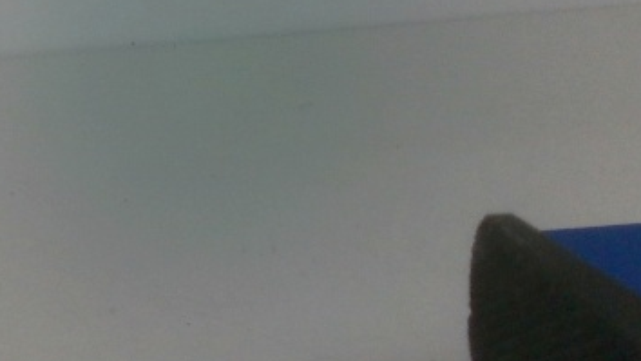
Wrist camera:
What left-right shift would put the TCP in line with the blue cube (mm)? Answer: right by 164
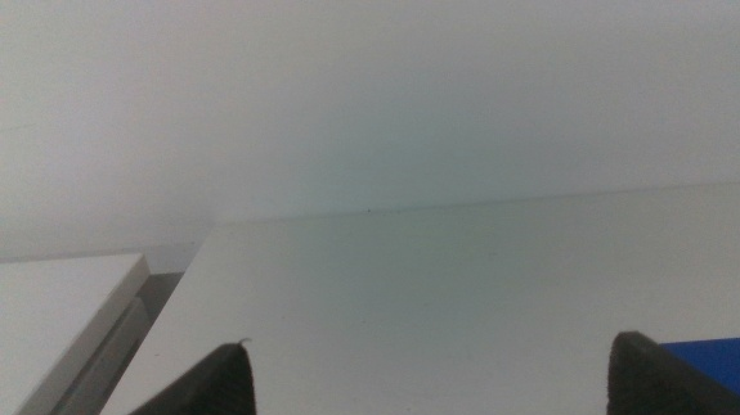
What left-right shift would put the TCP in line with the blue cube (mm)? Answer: right by 164
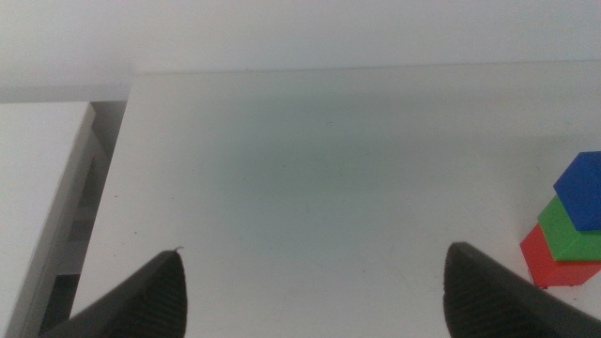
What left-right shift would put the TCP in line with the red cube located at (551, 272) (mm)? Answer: right by 245
